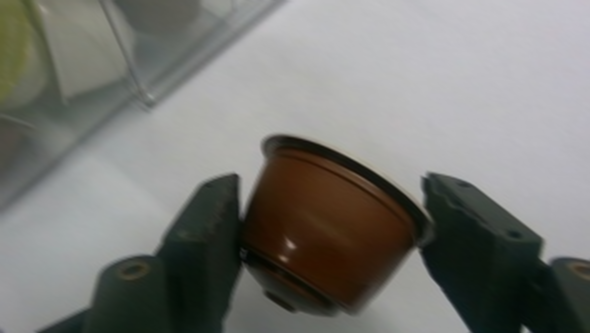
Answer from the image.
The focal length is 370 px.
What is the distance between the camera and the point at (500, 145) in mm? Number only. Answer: 193
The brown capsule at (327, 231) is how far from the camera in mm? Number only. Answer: 69
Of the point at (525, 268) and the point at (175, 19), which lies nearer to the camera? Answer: point at (525, 268)
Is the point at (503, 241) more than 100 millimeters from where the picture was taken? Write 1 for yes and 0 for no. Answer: 0
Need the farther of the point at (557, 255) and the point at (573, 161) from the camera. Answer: point at (573, 161)
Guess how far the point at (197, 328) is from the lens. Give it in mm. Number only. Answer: 68
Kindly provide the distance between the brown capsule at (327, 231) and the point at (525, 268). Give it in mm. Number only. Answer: 37
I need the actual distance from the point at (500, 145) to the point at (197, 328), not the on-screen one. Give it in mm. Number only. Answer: 184
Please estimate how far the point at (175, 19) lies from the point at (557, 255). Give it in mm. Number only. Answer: 212
